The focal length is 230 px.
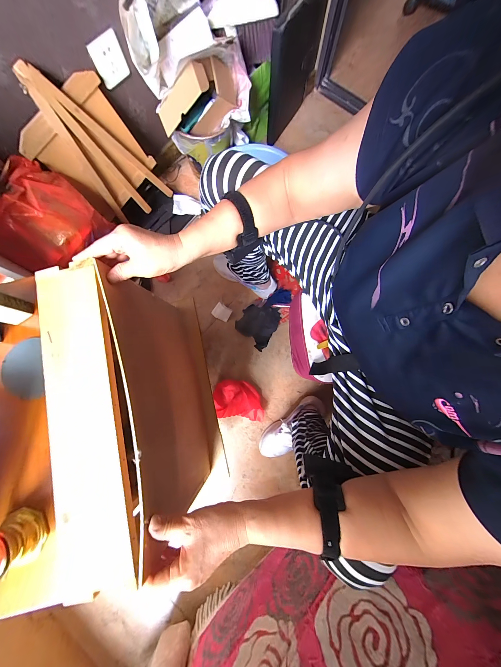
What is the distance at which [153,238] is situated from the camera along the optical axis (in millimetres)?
310

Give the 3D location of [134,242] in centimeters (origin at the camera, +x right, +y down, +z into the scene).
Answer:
(-15.3, -12.0, 30.3)

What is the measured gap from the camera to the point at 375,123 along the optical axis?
0.211 metres

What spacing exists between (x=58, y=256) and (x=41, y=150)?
263mm

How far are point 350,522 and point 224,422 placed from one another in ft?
1.844

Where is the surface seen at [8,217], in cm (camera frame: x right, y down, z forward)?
(-57.2, -27.5, 54.3)

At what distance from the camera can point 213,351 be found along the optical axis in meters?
0.834

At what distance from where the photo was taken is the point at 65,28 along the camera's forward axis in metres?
0.539

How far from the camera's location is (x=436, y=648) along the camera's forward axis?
1.086 ft

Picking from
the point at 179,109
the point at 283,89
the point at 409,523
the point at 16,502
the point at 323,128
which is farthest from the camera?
the point at 323,128

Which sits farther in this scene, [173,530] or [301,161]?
[301,161]

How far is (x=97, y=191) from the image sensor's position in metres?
0.723

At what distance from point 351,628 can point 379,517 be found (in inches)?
12.11

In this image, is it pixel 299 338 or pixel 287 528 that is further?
pixel 299 338

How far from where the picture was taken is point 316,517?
0.270 metres

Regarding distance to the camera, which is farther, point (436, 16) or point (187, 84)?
point (436, 16)

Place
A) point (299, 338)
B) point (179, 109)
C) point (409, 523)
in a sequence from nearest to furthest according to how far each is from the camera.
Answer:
point (409, 523) < point (299, 338) < point (179, 109)

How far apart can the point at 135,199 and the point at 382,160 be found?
2.807ft

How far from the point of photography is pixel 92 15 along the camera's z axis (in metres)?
0.559

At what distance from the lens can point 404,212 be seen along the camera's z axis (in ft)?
0.679

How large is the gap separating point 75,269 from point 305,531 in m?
0.432

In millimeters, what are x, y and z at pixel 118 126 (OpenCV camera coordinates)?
(-405, -636, 705)

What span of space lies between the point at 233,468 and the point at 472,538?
2.136ft
